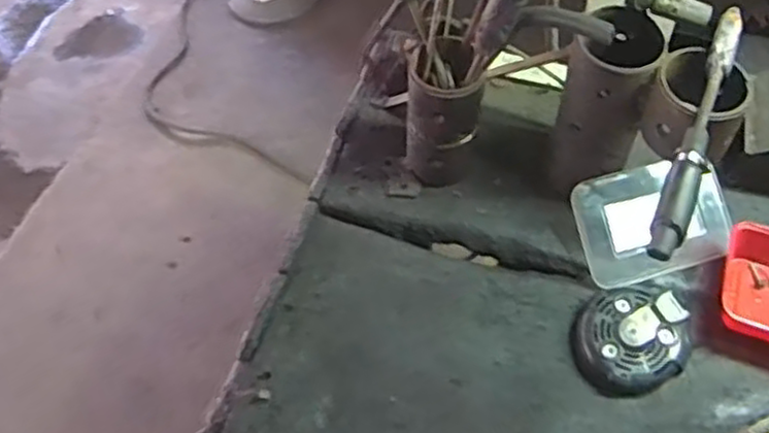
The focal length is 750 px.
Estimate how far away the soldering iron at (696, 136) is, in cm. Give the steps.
Edges: (739, 9), (656, 260)
Real span across the line of sight ≈ 23.0 cm
Span in the image = √((739 - 656)² + (260 - 9)²) = 264 px
Distance from the camera = focal length × real span / span in the image = 750 × 23.0 / 264 = 65.3 cm
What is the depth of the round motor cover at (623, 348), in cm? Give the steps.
Edges: (569, 341), (692, 341)
Real span across the line of sight ≈ 12.6 cm
Span in the image = 692 - 569 = 123 px
Distance from the camera = focal length × real span / span in the image = 750 × 12.6 / 123 = 76.8 cm
